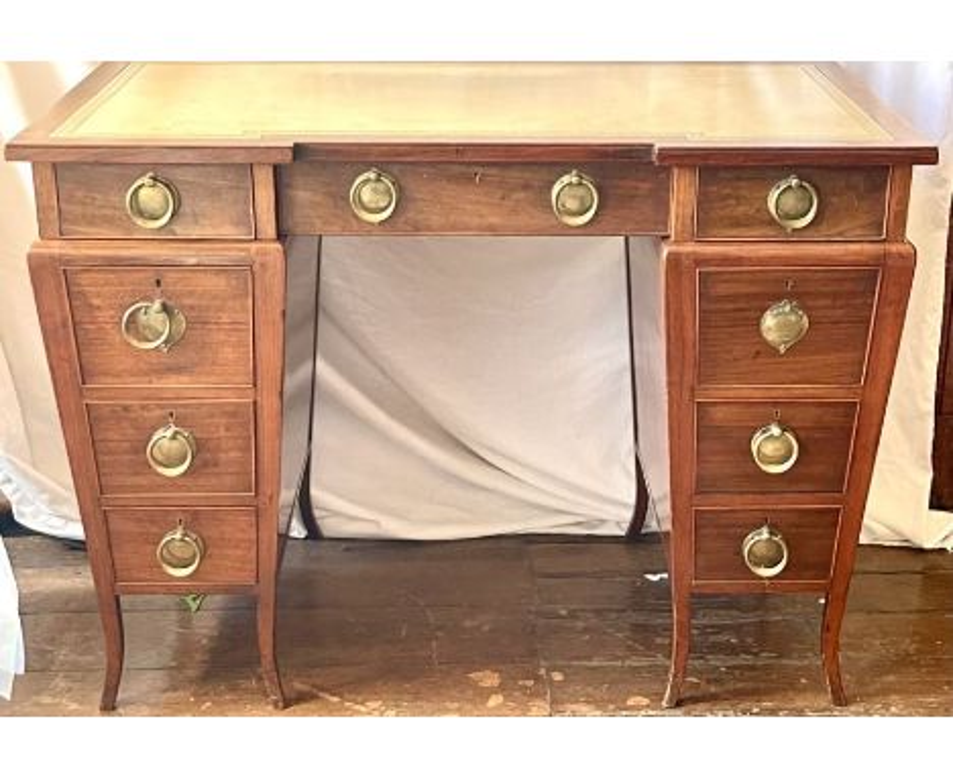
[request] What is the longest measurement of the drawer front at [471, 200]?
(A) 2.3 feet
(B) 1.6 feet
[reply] B
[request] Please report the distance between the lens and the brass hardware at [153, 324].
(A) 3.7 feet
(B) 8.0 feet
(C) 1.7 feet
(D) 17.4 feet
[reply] B
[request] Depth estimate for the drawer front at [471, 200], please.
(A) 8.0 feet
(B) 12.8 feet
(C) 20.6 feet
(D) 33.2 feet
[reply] A
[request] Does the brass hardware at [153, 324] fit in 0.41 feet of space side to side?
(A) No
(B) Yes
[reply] B
